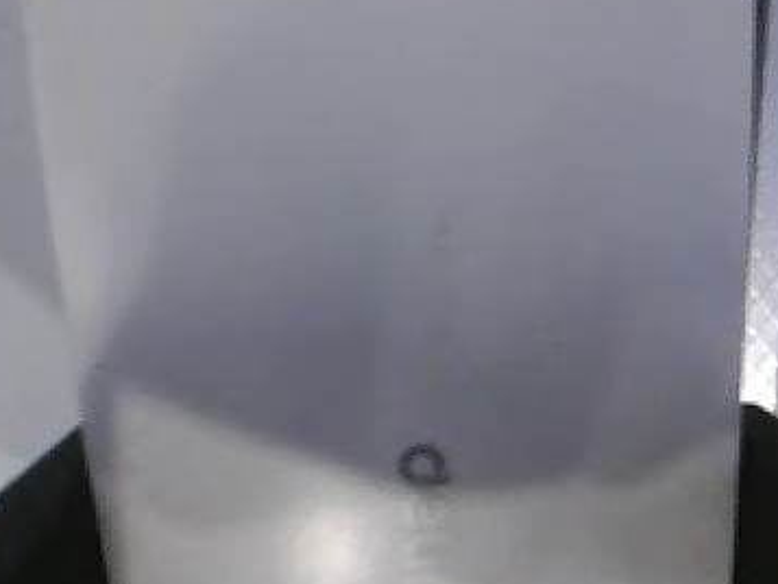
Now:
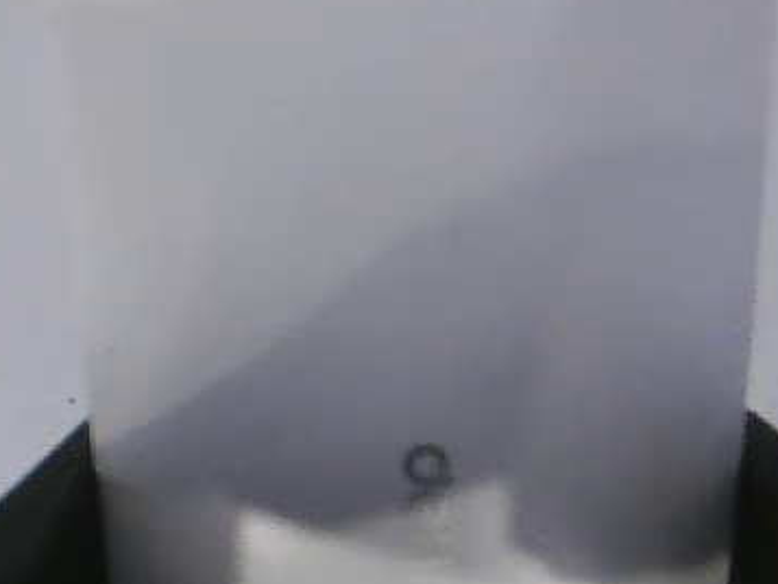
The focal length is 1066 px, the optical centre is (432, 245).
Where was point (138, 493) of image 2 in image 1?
moved
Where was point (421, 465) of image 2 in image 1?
moved
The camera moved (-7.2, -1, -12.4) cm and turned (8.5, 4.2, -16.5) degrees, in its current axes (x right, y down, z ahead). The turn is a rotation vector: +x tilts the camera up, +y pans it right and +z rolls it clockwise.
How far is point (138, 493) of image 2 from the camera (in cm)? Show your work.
In image 1: it moved, so can't triangulate
Depth by eye ~ 9.8 cm
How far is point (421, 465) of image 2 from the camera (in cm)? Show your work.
In image 1: it moved, so can't triangulate
Depth by eye ~ 9.7 cm
